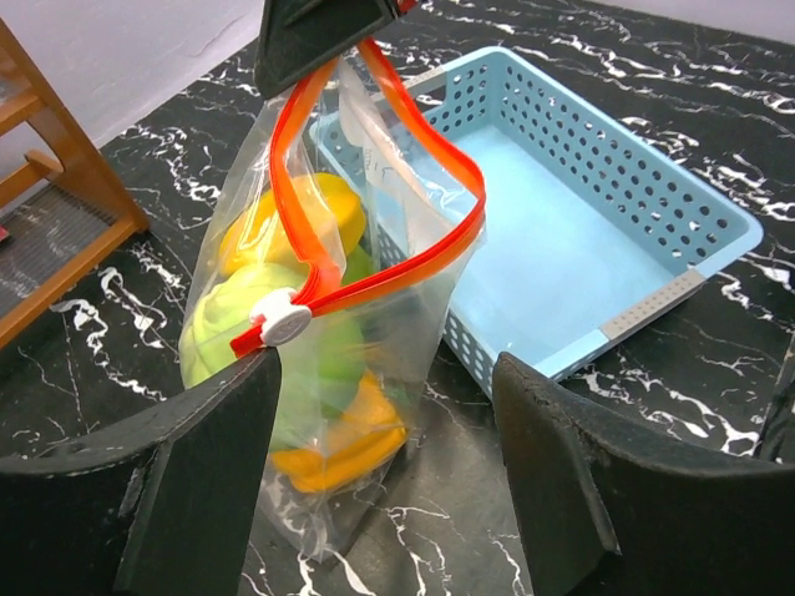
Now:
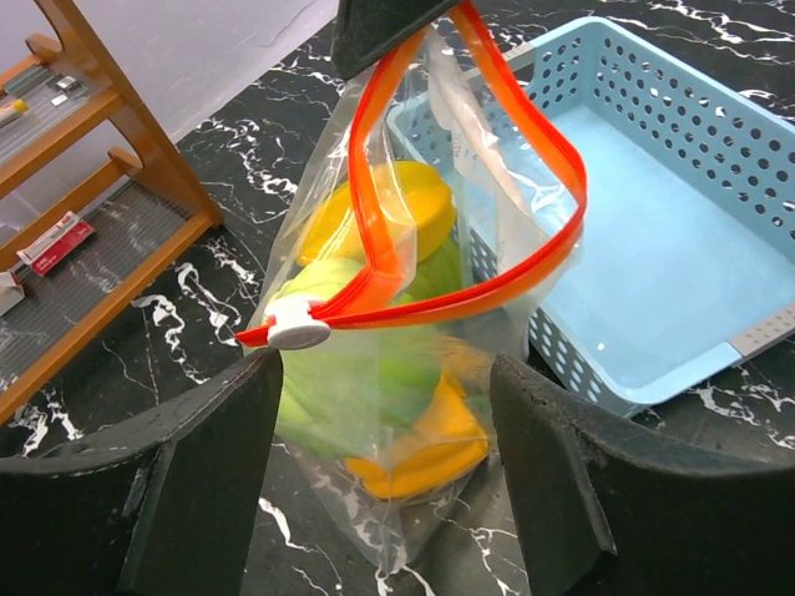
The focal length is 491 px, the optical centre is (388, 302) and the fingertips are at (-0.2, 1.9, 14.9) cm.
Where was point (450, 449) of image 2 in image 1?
[374, 437]
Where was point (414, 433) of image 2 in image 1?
[344, 423]
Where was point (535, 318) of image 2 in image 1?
[442, 313]
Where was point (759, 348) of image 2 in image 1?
[623, 333]
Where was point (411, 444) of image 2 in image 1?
[343, 434]
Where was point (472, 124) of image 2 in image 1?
[383, 140]
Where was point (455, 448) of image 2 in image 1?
[378, 436]
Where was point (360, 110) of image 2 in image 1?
[279, 126]
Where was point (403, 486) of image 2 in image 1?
[335, 475]
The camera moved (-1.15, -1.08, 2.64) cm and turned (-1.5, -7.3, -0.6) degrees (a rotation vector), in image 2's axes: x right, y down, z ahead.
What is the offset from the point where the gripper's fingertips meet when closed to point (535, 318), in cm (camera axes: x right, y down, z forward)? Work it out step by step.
Same point in image 1: (442, 313)
Lens distortion: small
Corrected for the turn = (442, 313) rotated by (1.5, 7.3, 0.6) degrees = (506, 301)
Shift in x = 506 - 535 = -29 px
Pixels from centre = 506 - 388 = 118 px
Depth = (focal length · move right - pixels from centre · move ahead) / shift = (491 · (-1.15) - 118 · 2.64) / (-29) = (-564.65 - 311.52) / (-29) = -876.17 / (-29) = 30.2 cm
Right of the camera = (x - centre x) · depth / focal length = (535 - 388) · 30.2 / 491 = 9.0 cm
Down from the camera = (y - centre y) · depth / focal length = (318 - 302) · 30.2 / 491 = 1.0 cm
Offset = (right, down, depth) - fingertips = (9.0, 1.0, 30.2) - (-0.2, 1.9, 14.9) = (9.2, -0.9, 15.3) cm
Would closing now pinch that exact spot? no
